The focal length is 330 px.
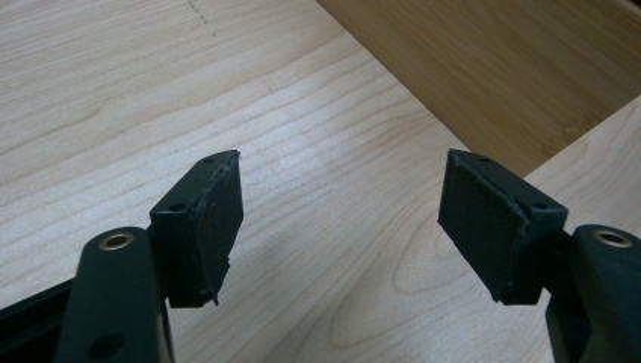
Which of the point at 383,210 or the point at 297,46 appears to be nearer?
the point at 383,210

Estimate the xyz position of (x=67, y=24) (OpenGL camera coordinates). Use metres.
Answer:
(-0.123, 0.076, -0.159)

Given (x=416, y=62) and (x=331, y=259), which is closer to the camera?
(x=331, y=259)

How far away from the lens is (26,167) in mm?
123

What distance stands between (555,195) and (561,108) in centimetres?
5.2

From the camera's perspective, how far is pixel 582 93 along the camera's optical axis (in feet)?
0.333

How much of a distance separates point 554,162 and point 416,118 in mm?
67

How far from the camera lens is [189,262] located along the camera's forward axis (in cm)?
7.3

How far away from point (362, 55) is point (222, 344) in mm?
146

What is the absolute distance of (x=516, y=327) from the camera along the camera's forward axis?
115 millimetres

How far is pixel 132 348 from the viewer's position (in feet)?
0.156

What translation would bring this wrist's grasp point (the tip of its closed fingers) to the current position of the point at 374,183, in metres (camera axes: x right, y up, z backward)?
(0.012, 0.005, -0.024)

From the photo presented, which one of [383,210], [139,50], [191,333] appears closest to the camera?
[191,333]

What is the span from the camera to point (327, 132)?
0.479ft

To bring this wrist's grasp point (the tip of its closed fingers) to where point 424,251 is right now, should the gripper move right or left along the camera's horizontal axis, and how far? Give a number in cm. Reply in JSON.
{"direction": "right", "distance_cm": 2.9}

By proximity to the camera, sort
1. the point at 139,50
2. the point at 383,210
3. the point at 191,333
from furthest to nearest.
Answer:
the point at 139,50, the point at 383,210, the point at 191,333

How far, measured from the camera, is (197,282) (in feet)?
0.246

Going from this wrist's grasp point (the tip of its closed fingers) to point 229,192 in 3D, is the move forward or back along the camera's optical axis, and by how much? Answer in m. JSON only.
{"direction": "back", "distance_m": 0.021}

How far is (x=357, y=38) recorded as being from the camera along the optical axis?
17.5cm

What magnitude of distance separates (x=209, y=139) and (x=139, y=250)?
0.253ft

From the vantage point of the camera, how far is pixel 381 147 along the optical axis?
0.145 meters

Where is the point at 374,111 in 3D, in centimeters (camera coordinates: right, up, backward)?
(2.6, 3.3, -15.5)

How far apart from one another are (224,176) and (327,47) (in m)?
0.111

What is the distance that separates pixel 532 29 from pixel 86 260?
138 millimetres

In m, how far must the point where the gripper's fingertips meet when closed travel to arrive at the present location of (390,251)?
0.028

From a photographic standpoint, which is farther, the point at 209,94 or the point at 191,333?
the point at 209,94

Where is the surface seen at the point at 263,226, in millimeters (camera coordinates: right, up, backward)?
(-21, -17, -123)
